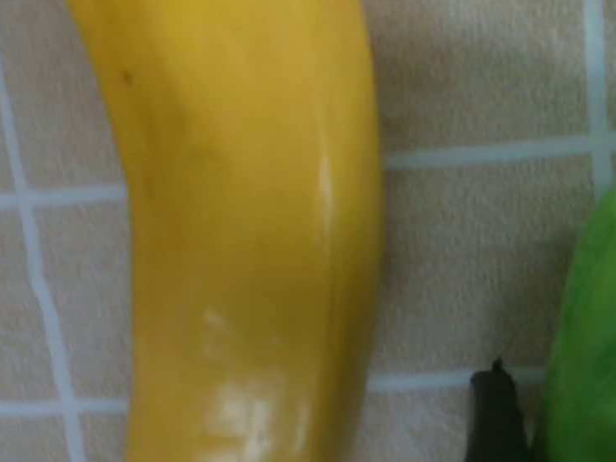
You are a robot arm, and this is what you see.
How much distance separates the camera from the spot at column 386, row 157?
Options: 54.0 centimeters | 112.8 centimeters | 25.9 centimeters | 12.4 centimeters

12.4 centimeters

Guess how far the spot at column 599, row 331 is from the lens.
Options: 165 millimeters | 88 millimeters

88 millimeters

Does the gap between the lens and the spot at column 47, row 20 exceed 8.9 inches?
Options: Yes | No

No

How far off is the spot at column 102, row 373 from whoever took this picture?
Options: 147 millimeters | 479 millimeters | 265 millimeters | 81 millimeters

147 millimeters

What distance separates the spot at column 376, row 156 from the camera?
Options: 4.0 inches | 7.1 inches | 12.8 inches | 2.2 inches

4.0 inches

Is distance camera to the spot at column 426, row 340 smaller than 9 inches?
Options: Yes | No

Yes

